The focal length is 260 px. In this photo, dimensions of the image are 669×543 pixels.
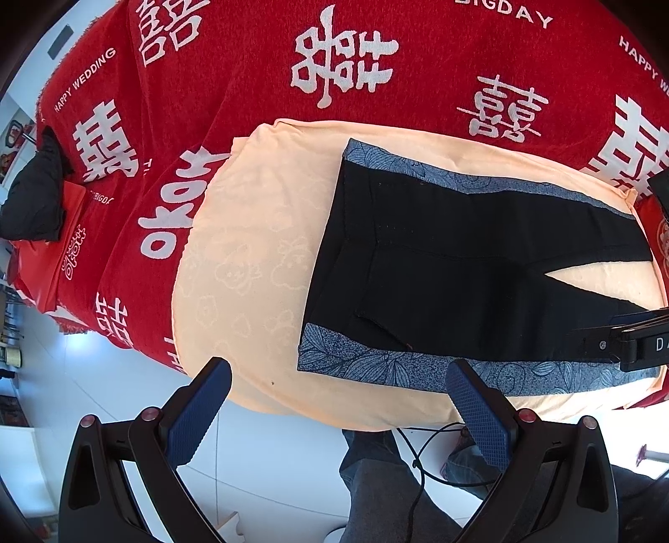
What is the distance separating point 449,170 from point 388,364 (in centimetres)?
37.2

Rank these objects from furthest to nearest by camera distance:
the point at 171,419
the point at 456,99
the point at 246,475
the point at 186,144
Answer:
the point at 246,475 → the point at 186,144 → the point at 456,99 → the point at 171,419

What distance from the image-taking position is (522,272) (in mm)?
330

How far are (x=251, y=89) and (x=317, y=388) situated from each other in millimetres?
539

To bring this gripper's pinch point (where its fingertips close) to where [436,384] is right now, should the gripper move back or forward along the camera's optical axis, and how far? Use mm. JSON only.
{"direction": "forward", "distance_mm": 167}

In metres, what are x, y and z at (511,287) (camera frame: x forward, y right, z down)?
(0.326, 0.264, 0.002)

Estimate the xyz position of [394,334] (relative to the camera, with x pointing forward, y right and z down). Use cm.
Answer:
(32.1, 7.4, 6.2)

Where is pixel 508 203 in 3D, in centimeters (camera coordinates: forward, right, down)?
(37.5, 31.2, -15.0)

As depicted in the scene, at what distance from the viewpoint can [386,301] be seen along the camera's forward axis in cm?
33.8

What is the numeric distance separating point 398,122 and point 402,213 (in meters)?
0.199

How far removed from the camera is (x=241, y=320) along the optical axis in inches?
15.07

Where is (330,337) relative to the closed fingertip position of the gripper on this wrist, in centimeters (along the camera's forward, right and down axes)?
(18.5, -0.6, 2.8)

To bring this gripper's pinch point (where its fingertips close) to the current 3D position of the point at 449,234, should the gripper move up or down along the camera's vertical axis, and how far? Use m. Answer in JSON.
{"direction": "up", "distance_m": 0.116}

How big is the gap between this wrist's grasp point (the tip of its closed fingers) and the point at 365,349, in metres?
0.191

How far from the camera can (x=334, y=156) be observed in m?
0.438

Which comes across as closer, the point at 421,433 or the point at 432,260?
the point at 432,260

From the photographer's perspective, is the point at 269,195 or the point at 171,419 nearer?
the point at 171,419

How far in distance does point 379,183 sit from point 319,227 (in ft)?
0.400

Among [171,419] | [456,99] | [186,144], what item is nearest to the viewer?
[171,419]

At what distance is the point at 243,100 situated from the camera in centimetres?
39.0

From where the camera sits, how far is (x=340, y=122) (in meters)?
0.427

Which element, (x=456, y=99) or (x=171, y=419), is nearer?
(x=171, y=419)

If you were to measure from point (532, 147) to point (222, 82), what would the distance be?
0.634 m

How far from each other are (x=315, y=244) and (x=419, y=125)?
1.001 ft

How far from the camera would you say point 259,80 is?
0.354 meters

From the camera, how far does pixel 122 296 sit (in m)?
0.435

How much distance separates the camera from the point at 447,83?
1.007ft
